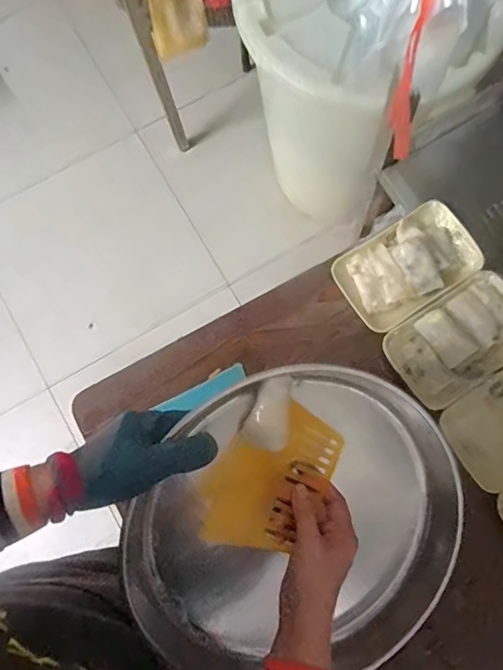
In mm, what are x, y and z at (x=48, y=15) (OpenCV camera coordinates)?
(-674, -1070, 1682)

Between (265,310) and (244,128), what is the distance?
3.240 ft

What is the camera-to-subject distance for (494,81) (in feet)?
2.761

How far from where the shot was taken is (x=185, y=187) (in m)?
1.537

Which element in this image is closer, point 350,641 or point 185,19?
point 350,641

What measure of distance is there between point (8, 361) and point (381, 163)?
5.258 feet

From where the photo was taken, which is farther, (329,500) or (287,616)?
(329,500)

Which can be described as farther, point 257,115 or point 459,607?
point 257,115

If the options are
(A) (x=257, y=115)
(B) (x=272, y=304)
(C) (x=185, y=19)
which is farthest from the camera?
(A) (x=257, y=115)

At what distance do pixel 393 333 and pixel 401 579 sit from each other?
0.295 meters

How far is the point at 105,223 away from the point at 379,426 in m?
1.297

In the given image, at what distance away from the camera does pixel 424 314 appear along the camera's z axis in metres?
0.582

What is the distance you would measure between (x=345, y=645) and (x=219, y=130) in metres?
1.379

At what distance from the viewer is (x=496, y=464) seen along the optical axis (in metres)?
0.543

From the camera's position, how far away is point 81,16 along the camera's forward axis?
1677 mm

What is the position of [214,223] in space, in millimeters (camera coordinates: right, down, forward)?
(-116, -367, 1568)

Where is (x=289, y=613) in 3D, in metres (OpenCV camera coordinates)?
(0.035, 0.253, 0.406)

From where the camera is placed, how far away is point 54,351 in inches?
70.24

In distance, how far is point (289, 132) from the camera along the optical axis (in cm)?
107.5

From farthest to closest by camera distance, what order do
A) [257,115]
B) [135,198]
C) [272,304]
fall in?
[135,198] > [257,115] > [272,304]

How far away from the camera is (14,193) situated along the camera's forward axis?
1550mm

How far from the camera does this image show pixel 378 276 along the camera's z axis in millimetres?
610

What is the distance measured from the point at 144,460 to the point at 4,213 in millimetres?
1425
